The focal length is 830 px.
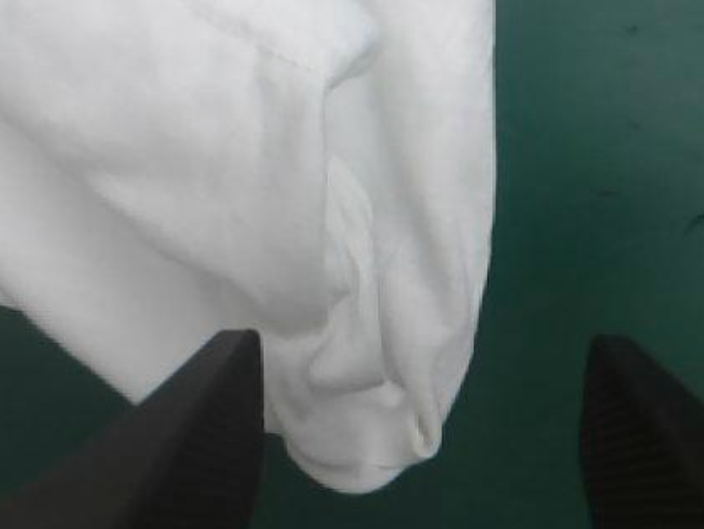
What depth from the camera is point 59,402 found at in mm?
199

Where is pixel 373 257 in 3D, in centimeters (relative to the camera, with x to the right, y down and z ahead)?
(0.4, -0.1, 17.0)

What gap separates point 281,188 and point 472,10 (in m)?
0.05

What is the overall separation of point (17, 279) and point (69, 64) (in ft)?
0.15

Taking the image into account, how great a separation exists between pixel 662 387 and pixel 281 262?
8.5 centimetres

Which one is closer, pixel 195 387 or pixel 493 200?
pixel 195 387

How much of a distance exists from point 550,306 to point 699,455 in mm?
92

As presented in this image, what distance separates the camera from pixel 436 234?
16.1 centimetres

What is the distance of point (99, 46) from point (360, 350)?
78mm

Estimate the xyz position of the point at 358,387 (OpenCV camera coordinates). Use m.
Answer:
(0.002, 0.025, 0.174)

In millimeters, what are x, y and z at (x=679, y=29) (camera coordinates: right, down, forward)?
(66, -47, 159)

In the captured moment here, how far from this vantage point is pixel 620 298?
0.17 meters

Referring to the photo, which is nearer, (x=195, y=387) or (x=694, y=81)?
(x=195, y=387)

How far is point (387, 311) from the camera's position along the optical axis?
17.0cm

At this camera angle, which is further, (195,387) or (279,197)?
(279,197)

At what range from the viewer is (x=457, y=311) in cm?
16.3

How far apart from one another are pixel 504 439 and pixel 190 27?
109mm

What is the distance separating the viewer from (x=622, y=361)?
0.11 metres

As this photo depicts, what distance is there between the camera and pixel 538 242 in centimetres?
17.4

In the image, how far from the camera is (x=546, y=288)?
0.18 m

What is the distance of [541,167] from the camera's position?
0.17m
